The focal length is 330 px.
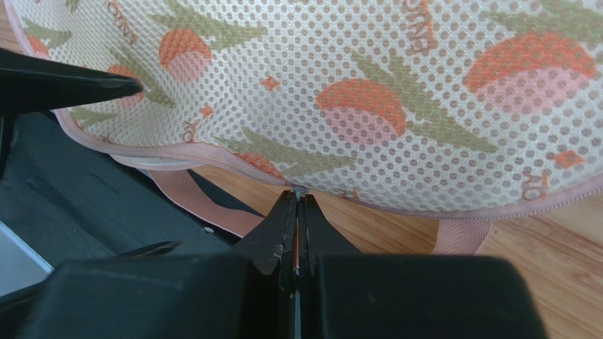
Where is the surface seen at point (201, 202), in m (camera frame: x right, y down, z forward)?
(-0.061, 0.020, 0.201)

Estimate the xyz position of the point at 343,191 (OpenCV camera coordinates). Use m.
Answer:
(0.015, 0.008, 0.121)

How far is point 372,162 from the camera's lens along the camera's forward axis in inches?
4.50

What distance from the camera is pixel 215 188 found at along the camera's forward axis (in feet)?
0.658

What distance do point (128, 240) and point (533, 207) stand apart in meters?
0.239

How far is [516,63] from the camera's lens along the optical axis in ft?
0.310

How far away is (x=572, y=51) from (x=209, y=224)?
0.613 ft

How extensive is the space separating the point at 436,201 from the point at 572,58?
0.179ft

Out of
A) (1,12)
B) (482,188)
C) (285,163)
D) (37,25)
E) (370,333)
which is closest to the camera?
(370,333)

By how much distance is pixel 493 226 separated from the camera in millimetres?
141

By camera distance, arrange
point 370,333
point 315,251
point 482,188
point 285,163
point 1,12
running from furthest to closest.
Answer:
1. point 1,12
2. point 285,163
3. point 482,188
4. point 315,251
5. point 370,333

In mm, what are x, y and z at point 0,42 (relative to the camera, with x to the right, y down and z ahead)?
(-247, -104, 266)

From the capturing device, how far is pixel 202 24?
0.125 metres

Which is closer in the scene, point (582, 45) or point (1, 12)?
point (582, 45)

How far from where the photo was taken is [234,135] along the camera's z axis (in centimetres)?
13.1

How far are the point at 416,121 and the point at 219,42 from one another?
7.8cm

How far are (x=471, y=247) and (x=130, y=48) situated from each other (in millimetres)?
172

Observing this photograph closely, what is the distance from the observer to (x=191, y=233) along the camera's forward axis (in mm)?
211

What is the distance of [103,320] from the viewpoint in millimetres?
31

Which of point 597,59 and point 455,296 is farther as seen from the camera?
point 597,59

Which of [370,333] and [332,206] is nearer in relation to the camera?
[370,333]

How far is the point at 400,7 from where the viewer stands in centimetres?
10.3

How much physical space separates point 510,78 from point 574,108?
0.71 inches
